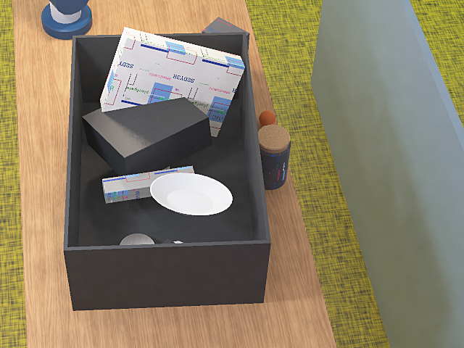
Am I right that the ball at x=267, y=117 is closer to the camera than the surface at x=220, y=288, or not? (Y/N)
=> N.
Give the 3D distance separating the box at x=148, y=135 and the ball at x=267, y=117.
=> 0.36 metres.
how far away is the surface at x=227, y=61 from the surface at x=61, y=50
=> 0.55 metres.
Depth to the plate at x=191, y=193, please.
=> 2.07 metres.
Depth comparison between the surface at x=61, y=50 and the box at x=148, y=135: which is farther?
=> The surface at x=61, y=50.
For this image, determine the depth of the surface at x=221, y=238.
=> 2.18 metres.
